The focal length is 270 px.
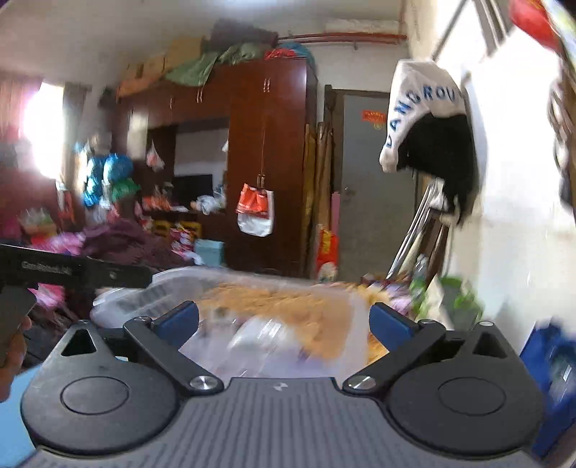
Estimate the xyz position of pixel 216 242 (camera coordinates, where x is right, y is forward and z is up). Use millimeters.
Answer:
(-688, 2646, -11)

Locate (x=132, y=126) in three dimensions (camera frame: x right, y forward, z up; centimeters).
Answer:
(-196.3, 283.6, 147.8)

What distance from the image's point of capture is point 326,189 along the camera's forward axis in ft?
8.707

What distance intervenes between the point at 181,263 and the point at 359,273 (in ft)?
5.797

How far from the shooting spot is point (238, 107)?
2.422 m

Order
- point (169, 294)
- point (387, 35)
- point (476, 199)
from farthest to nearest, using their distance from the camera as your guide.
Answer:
point (387, 35) > point (476, 199) > point (169, 294)

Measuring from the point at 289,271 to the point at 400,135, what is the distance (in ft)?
5.711

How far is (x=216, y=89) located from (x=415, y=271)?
253.1 centimetres

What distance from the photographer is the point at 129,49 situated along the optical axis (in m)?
2.636

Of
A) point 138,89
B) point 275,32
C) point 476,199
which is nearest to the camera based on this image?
point 476,199

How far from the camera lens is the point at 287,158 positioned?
2.382 meters

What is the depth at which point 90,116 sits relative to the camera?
2811mm

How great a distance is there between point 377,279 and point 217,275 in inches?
57.52

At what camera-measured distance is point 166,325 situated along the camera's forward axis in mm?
94

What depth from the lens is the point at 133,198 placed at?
9.238 feet

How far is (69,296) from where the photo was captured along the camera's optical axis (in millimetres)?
791

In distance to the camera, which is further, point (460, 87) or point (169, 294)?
point (460, 87)

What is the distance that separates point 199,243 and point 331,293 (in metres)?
2.462

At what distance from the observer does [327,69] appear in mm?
2598

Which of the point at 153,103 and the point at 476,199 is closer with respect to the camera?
the point at 476,199

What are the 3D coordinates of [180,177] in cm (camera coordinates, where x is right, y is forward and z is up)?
(-127.1, 305.9, 78.1)

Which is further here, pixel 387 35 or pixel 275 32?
pixel 275 32

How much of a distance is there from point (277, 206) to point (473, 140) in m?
1.785
